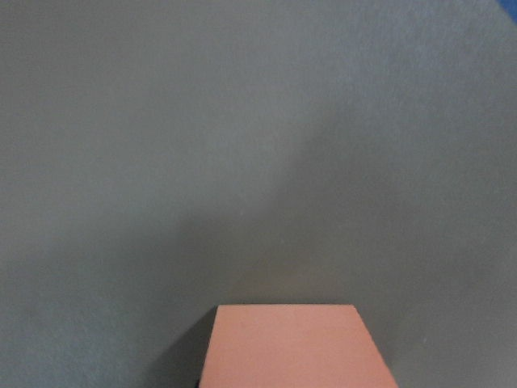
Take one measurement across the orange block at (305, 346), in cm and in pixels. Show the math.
Actual span ≈ 6.3 cm
Endpoints: (208, 346), (375, 346)
Span in pixels = 375 − 208 = 167 px
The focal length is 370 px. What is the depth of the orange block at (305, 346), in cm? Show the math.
Distance = focal length × actual span ÷ span in pixels = 370 × 6.3 ÷ 167 = 14.0 cm
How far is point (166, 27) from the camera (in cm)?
15.9
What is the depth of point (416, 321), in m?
0.170
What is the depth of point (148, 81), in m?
0.161
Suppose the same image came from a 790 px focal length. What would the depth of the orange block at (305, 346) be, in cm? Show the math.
Distance = focal length × actual span ÷ span in pixels = 790 × 6.3 ÷ 167 = 29.8 cm
